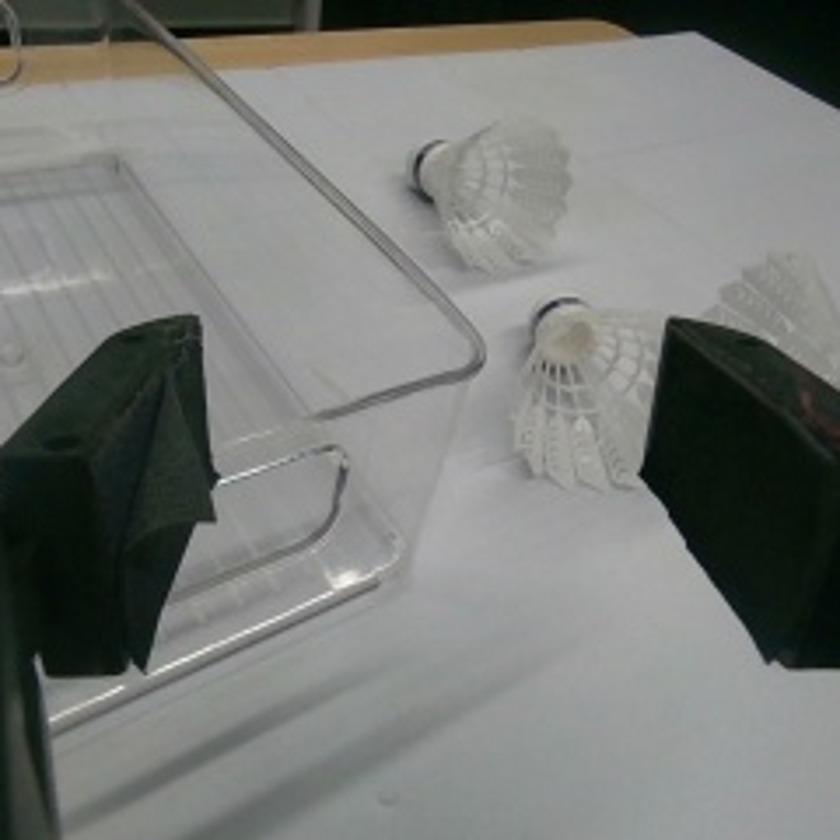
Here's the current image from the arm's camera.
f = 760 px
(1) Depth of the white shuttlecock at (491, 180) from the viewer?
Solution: 33 centimeters.
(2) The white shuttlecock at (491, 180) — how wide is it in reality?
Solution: 6 centimeters.
